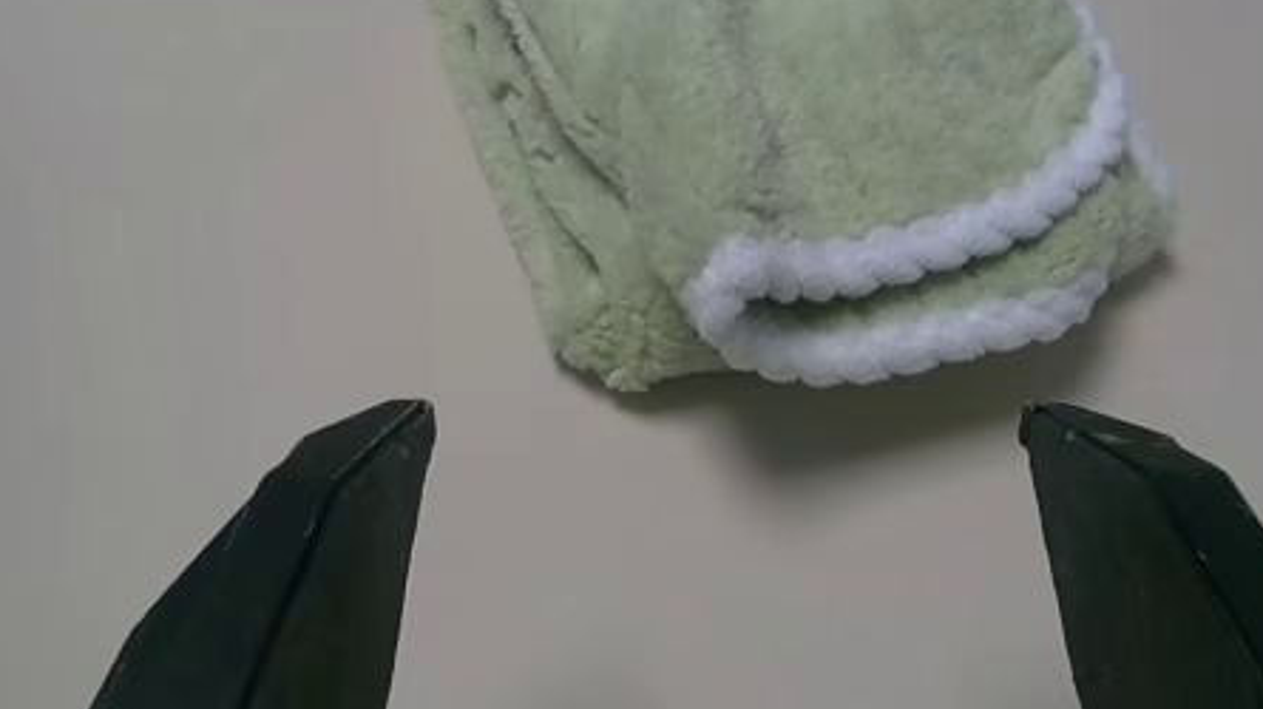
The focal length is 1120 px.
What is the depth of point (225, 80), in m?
0.270
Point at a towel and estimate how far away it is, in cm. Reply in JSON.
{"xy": [779, 92], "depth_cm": 20.6}
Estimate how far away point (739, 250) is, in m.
0.182
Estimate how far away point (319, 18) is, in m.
0.285
